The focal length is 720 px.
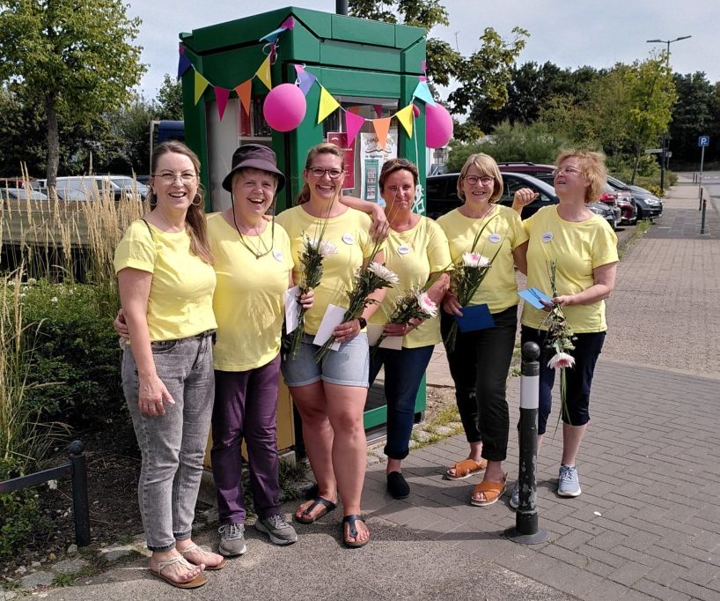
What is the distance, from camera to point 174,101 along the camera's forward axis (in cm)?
4538

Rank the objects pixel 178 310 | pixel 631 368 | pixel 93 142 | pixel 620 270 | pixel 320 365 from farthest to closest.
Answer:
pixel 93 142 > pixel 620 270 > pixel 631 368 > pixel 320 365 > pixel 178 310

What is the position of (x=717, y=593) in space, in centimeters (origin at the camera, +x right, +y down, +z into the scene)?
(164, 134, 330)

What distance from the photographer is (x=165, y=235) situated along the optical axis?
323cm

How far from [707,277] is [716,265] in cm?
165

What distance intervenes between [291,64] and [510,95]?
74.5 metres

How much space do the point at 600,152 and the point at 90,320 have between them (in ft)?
12.5

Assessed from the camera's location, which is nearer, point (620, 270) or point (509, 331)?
point (509, 331)

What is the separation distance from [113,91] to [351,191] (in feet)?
68.9

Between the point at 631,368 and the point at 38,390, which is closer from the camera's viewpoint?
the point at 38,390

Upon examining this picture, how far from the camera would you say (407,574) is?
3.51m

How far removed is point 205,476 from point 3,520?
1.16m

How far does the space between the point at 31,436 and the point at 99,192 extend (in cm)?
279

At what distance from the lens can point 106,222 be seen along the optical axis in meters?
6.06

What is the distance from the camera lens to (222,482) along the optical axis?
3.71m

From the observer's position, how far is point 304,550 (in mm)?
3748

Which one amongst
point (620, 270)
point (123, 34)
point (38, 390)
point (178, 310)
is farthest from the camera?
point (123, 34)

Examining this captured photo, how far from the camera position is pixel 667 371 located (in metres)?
7.29

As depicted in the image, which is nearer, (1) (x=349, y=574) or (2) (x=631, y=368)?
(1) (x=349, y=574)

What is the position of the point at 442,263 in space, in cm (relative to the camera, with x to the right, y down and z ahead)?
(47, -21, 409)

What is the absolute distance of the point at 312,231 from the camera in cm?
378

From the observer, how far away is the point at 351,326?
3750 millimetres

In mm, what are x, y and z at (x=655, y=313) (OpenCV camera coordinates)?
(4159, 180, 10141)
